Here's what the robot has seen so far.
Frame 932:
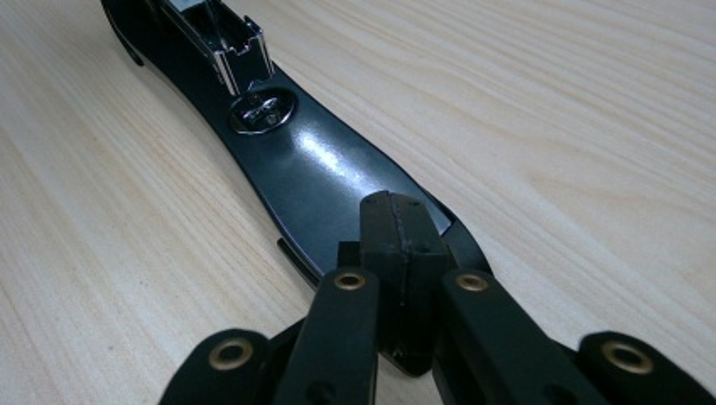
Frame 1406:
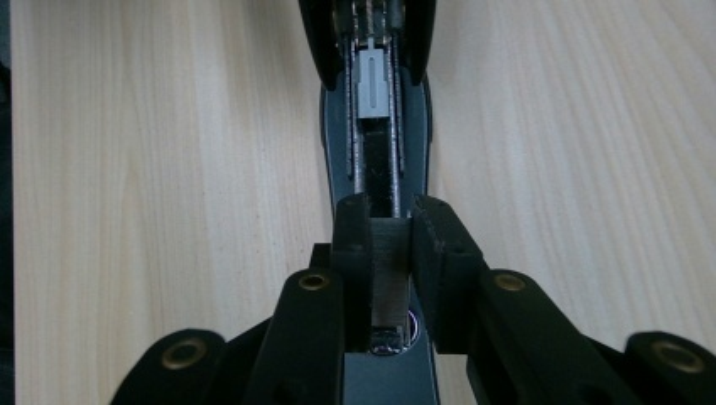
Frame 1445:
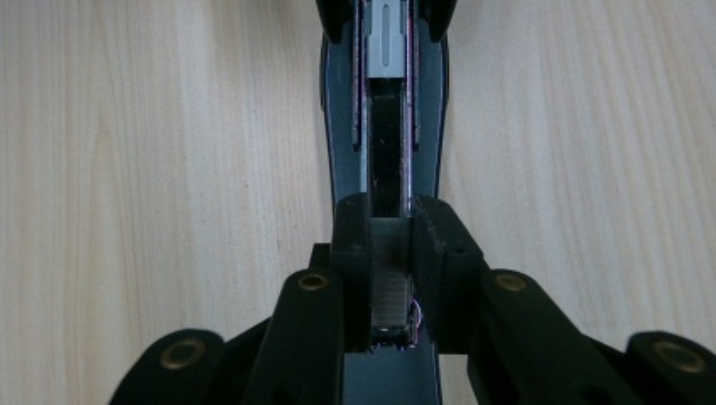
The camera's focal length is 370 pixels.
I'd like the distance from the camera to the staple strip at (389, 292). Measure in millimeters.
Around 102 mm.
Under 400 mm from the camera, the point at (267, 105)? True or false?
true
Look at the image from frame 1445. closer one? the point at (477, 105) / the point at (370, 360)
The point at (370, 360) is in front.
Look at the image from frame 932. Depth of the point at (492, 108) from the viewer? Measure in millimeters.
162 mm or so.
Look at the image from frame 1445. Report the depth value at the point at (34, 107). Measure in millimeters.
The depth is 172 mm.
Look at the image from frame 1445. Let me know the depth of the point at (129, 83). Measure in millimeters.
Estimated at 170 mm.
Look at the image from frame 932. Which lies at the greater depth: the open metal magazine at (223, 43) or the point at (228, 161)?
the point at (228, 161)
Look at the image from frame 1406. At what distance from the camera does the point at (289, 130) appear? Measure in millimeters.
Maybe 190 mm.
